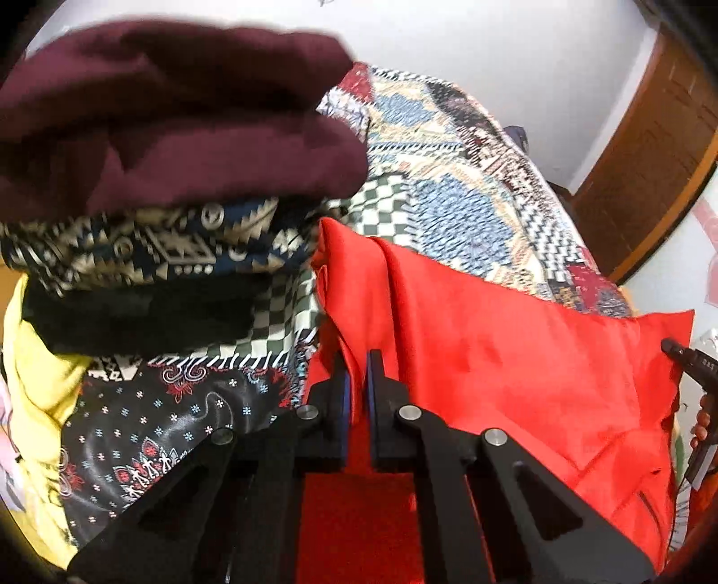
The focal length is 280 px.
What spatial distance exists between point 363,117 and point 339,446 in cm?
49.8

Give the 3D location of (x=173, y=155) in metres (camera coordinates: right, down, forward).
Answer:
(-0.083, -0.059, 0.091)

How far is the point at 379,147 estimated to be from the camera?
40.0cm

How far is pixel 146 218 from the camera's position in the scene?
3.92 inches

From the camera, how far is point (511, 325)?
0.175 meters

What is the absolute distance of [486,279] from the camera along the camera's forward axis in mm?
234

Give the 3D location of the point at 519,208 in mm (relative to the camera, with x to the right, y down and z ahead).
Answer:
(228, -115, 333)

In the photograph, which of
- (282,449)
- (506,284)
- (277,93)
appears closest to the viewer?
(282,449)

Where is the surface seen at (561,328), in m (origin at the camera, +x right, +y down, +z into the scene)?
(0.174, 0.034, 0.190)

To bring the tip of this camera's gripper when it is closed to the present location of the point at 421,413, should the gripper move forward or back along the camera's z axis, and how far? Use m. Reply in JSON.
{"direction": "back", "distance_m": 0.056}

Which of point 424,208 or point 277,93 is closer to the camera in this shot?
point 277,93

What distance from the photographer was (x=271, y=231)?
0.484ft

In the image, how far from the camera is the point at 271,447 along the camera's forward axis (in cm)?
6.1

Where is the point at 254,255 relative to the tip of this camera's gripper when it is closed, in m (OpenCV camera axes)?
(-0.057, -0.053, 0.012)

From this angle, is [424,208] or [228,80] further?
[424,208]

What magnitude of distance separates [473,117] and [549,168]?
1601mm

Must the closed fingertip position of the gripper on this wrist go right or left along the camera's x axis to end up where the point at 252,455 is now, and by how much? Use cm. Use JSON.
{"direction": "left", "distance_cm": 2.9}

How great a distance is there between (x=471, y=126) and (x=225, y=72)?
1.643 feet

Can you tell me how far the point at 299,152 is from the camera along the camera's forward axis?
0.450 ft

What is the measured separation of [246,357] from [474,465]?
0.610 ft

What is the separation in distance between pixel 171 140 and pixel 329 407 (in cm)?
12.8

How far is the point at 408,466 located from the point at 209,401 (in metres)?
0.163

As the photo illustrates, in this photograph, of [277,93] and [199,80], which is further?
[277,93]

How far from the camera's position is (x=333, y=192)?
17.6cm

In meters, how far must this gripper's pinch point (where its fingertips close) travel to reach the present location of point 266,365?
0.102

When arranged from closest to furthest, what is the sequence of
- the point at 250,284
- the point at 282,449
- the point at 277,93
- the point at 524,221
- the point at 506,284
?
the point at 282,449 < the point at 277,93 < the point at 250,284 < the point at 506,284 < the point at 524,221

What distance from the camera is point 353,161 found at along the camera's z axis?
0.584 ft
